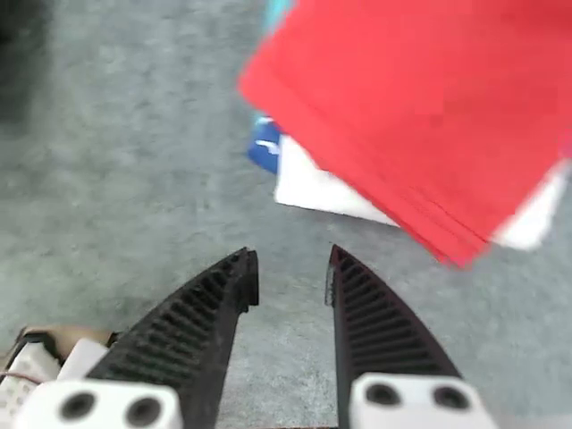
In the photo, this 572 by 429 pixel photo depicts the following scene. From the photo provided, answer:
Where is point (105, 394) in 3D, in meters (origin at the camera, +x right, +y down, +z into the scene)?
(-0.032, 0.033, 0.073)

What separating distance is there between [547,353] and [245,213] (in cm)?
27.3

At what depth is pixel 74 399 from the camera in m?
0.074

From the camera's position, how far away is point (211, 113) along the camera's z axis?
0.802 feet

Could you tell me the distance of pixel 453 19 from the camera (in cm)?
18.7

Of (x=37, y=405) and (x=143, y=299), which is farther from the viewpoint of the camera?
(x=143, y=299)

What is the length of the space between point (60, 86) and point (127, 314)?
14.6 cm

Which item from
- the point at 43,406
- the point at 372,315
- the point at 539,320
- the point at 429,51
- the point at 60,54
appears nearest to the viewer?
the point at 43,406

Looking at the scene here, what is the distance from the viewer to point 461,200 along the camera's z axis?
0.201 metres

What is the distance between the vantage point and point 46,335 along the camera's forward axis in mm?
269

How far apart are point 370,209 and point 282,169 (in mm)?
54

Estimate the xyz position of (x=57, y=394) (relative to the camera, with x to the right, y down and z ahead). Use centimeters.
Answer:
(-4.0, 3.3, 7.3)

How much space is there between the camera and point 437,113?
195 mm

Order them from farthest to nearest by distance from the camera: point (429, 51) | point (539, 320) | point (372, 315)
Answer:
point (539, 320) → point (429, 51) → point (372, 315)

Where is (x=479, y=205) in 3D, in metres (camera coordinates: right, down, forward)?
(0.097, -0.002, 0.200)

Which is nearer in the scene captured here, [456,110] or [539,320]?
[456,110]

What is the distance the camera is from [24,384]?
25.7 cm

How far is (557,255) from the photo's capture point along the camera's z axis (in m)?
0.306

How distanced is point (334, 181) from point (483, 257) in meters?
0.149

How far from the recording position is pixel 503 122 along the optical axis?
194mm

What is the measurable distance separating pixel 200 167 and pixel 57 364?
0.164m

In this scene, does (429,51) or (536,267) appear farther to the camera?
(536,267)

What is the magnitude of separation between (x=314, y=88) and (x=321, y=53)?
0.016 metres
